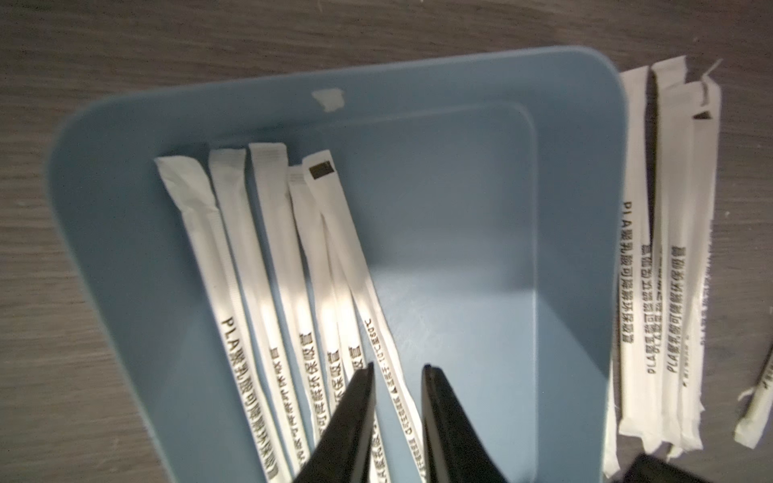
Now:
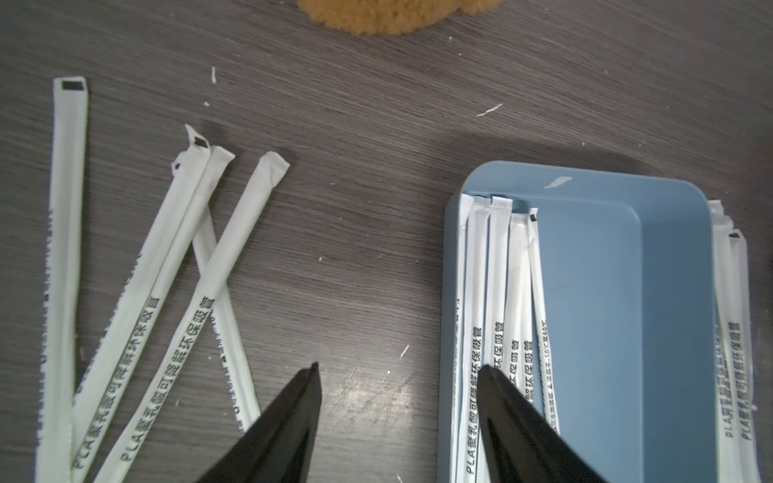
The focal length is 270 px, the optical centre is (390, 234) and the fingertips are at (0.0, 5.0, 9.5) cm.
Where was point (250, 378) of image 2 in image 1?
out of view
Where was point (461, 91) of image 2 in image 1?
out of view
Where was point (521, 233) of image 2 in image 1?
[307, 199]
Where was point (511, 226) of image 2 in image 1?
[292, 189]
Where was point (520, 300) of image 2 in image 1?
[330, 296]
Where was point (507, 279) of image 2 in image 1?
[306, 270]
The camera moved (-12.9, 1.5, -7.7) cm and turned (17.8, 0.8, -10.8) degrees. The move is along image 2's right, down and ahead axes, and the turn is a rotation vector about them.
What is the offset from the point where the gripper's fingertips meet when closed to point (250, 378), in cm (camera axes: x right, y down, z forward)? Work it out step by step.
Same point in image 1: out of view, so can't triangulate
Depth ≈ 16.4 cm
Right of the camera ≈ -8.5 cm
Down from the camera ≈ 8.2 cm
Offset = (right, down, depth) − fingertips = (-8.5, 8.2, 16.4) − (0.0, 5.0, 9.5) = (-8.5, 3.2, 6.9) cm
Between the fingers? no
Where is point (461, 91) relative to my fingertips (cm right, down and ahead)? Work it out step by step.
Same point in image 1: out of view, so can't triangulate
Depth ≈ 19.9 cm
Right of the camera ≈ 5.2 cm
Down from the camera ≈ -9.9 cm
Offset = (right, down, depth) − fingertips = (5.2, -9.9, 19.9) − (0.0, 5.0, 9.5) = (5.2, -14.9, 10.4) cm
Between the fingers? no
